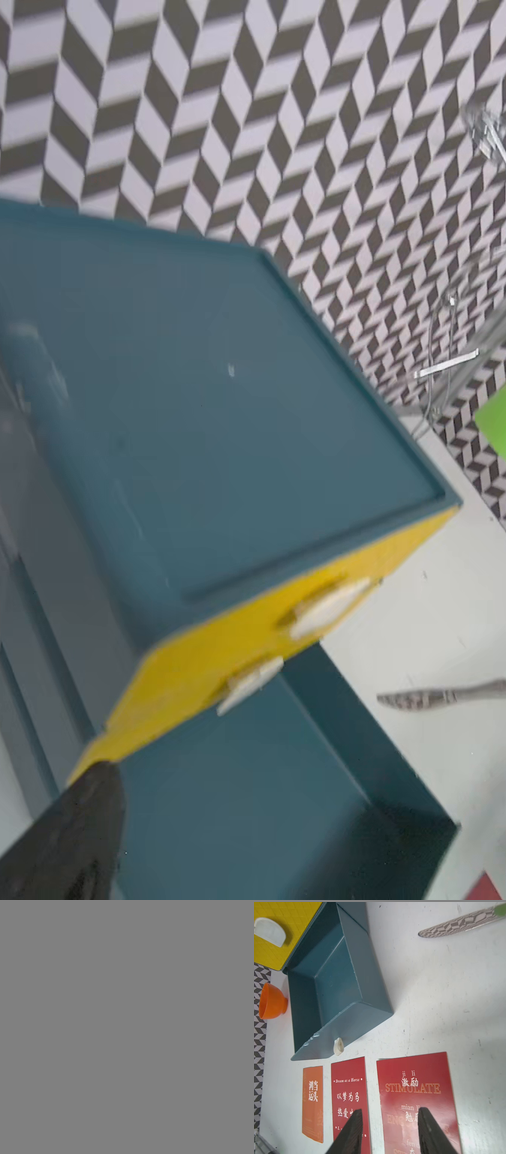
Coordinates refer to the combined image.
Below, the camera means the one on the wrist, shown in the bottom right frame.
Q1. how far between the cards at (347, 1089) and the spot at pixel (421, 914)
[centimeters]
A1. approximately 26.5 centimeters

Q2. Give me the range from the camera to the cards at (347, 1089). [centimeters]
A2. approximately 23.5 centimeters

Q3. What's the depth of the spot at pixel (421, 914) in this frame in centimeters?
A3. approximately 19.0 centimeters

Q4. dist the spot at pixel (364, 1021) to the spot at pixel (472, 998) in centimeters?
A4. approximately 12.1 centimeters

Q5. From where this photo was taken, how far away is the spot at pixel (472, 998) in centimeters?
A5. approximately 14.1 centimeters

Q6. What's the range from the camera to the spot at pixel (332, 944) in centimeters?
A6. approximately 29.1 centimeters

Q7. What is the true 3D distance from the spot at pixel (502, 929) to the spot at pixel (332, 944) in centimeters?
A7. approximately 27.1 centimeters

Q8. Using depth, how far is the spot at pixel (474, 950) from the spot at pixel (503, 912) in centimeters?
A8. approximately 3.4 centimeters

